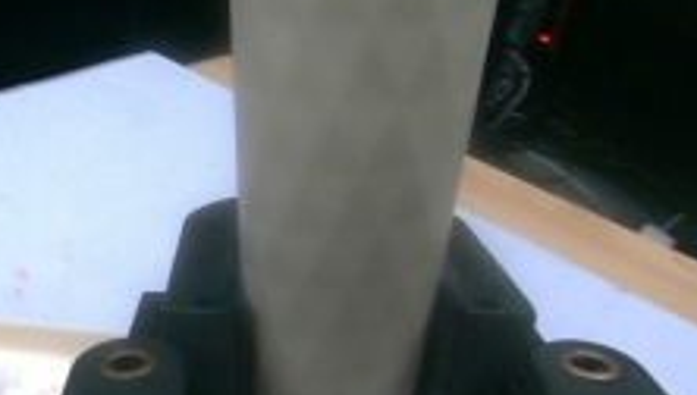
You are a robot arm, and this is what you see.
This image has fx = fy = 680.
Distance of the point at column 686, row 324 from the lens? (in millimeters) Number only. 360
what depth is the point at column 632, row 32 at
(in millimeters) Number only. 1734
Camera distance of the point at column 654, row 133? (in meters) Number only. 1.738
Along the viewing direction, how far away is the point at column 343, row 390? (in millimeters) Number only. 79
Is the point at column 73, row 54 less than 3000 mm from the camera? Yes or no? yes
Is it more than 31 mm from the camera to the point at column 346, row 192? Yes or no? yes
